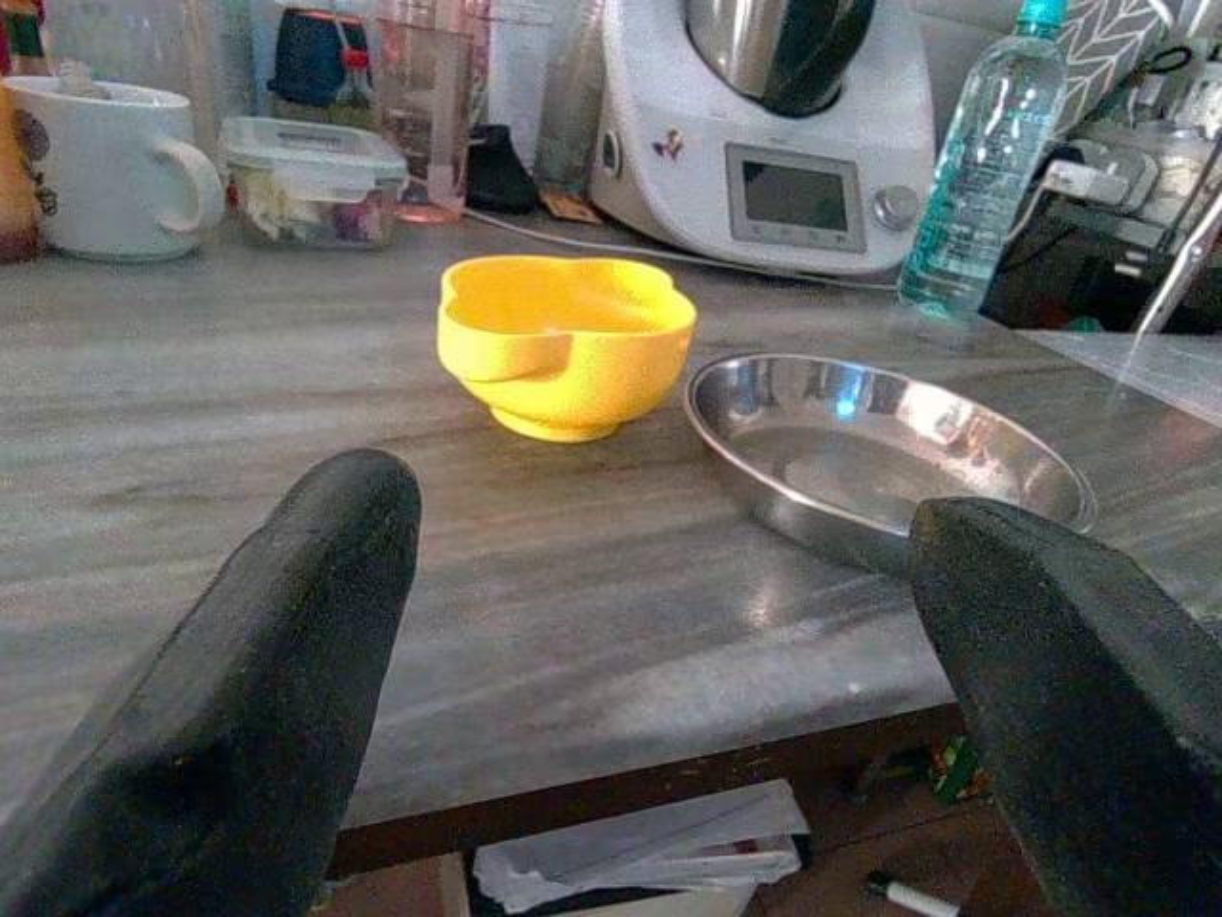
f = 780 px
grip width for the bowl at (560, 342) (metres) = 0.10
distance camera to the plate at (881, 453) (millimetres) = 349
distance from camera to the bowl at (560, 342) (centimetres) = 28
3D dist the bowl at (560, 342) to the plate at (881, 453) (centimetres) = 16
